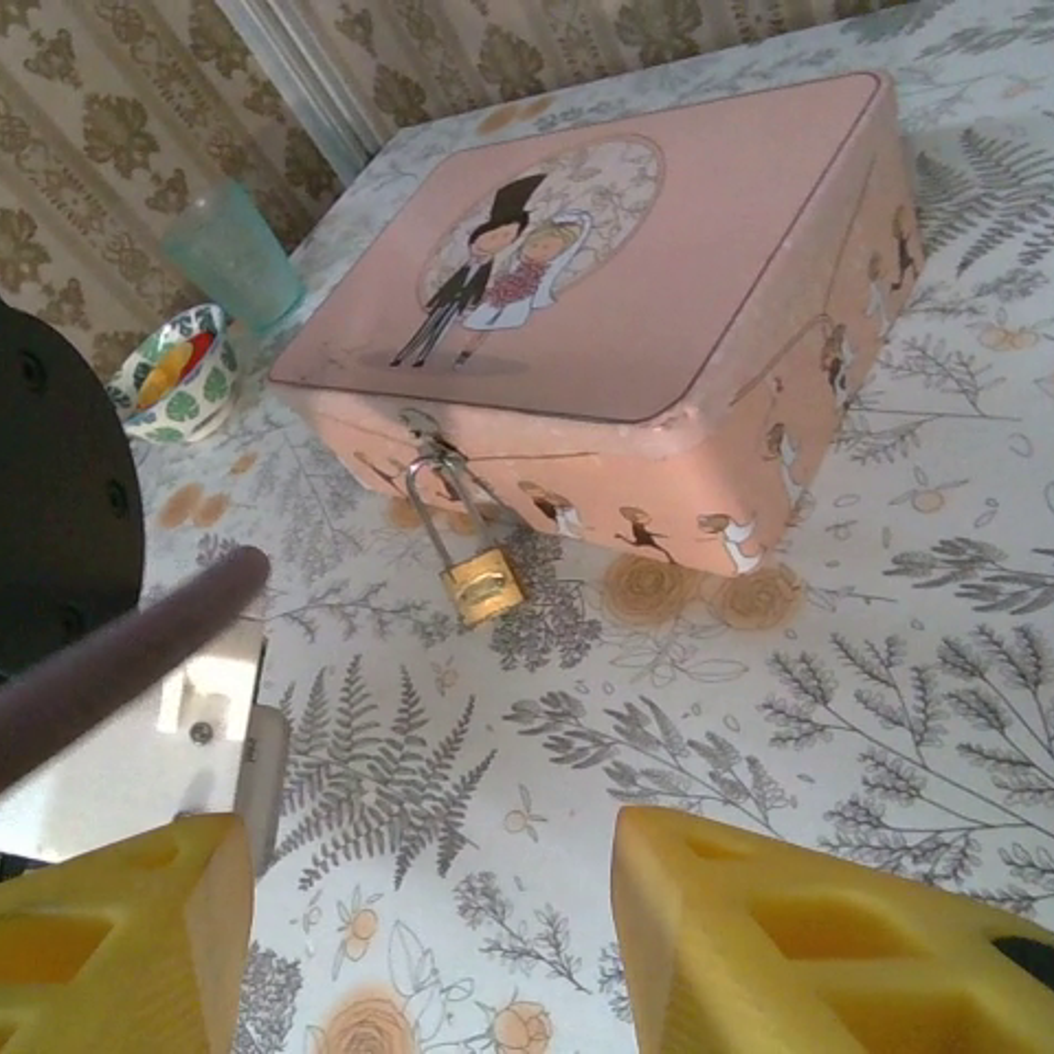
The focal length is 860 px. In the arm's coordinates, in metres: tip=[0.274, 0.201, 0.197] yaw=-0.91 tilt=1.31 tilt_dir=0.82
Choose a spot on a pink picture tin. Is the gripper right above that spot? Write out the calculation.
Pink picture tin: pixel (635, 308)
Going straight down, the gripper lands: below the picture
Offset right in the picture ~ 0.034 m
Offset up in the picture ~ 0.227 m
Picture right, in the arm's axes = (cos(yaw), sin(yaw)) = (cos(-0.91), sin(-0.91)) = (0.614, -0.790)
Picture up, in the arm's axes = (-sin(yaw), cos(yaw)) = (0.790, 0.614)
Move = offset right * picture right + offset up * picture up = 0.034 * (0.614, -0.790) + 0.227 * (0.790, 0.614) = (0.200, 0.113) m
Goal = tip + move = (0.274, 0.201) + (0.200, 0.113) = (0.474, 0.314) m
Length of the move = sqrt(0.200**2 + 0.113**2) = 0.230 m
Lined up (within 0.02 m)? 0.230 >= 0.02, so no
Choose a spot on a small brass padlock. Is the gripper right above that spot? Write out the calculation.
Small brass padlock: pixel (484, 578)
Going straight down, the gripper lands: below the picture
Offset right in the picture ~ -0.065 m
Offset up in the picture ~ 0.200 m
Picture right, in the arm's axes = (cos(yaw), sin(yaw)) = (cos(-0.91), sin(-0.91)) = (0.614, -0.790)
Picture up, in the arm's axes = (-sin(yaw), cos(yaw)) = (0.790, 0.614)
Move = offset right * picture right + offset up * picture up = -0.065 * (0.614, -0.790) + 0.200 * (0.790, 0.614) = (0.118, 0.174) m
Goal = tip + move = (0.274, 0.201) + (0.118, 0.174) = (0.392, 0.375) m
Length of the move = sqrt(0.118**2 + 0.174**2) = 0.210 m
Lined up (within 0.02 m)? 0.210 >= 0.02, so no
